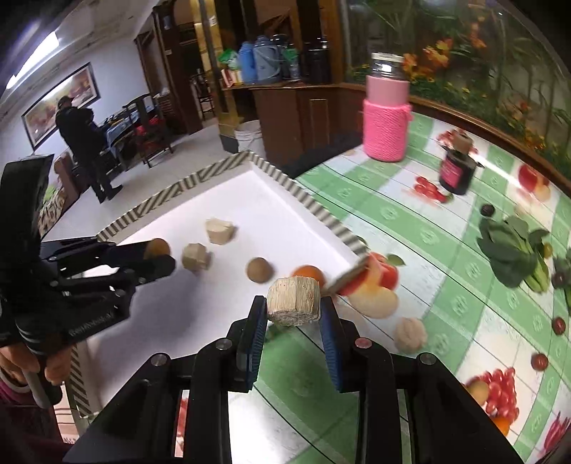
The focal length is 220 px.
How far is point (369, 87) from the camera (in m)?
0.26
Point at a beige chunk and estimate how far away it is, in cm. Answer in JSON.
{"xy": [292, 297], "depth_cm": 10.4}
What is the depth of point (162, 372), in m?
0.06
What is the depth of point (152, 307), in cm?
18.9
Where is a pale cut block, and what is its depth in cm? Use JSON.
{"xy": [195, 258], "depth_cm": 19.9}
